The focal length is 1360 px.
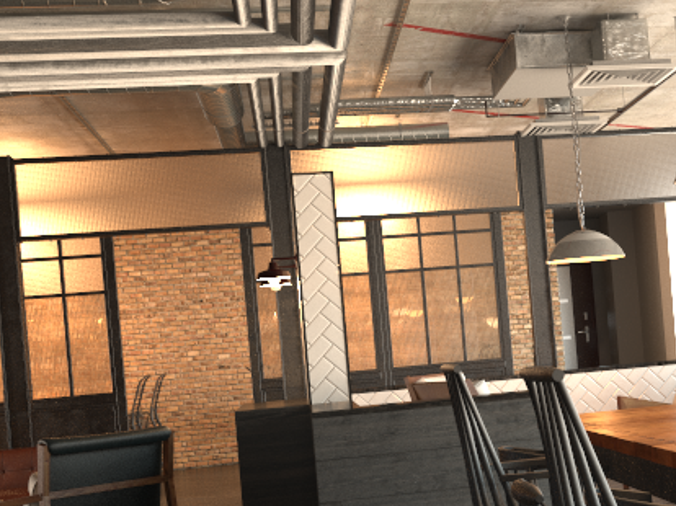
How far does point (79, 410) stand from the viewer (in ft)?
38.5

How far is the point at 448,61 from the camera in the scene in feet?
32.2

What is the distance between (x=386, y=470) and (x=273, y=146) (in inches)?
188

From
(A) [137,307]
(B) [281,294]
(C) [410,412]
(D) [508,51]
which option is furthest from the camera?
(A) [137,307]

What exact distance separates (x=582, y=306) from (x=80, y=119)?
28.6 feet

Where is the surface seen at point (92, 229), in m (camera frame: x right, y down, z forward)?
(-1.76, -0.16, 10.79)

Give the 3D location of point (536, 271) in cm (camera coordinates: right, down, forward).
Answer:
(159, 14, 1086)

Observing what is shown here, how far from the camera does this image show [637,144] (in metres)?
11.0

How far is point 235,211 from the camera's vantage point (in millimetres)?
10838

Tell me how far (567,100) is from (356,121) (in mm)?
2370

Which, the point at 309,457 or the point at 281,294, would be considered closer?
the point at 309,457

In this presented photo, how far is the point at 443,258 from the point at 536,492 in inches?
342

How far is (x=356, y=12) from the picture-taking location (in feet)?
27.3

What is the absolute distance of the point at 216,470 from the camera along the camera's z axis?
14.6m

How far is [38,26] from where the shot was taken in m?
6.90

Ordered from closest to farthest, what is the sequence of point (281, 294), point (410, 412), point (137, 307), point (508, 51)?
1. point (410, 412)
2. point (508, 51)
3. point (281, 294)
4. point (137, 307)

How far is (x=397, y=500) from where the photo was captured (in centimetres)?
653

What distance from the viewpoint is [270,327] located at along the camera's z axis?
38.8 feet

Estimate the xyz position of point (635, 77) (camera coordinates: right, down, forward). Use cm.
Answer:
(191, -114, 866)

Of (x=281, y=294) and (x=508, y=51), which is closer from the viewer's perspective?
(x=508, y=51)

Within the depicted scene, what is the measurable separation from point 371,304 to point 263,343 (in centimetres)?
95

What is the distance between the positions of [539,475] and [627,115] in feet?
30.6

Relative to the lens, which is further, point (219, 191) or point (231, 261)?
point (231, 261)
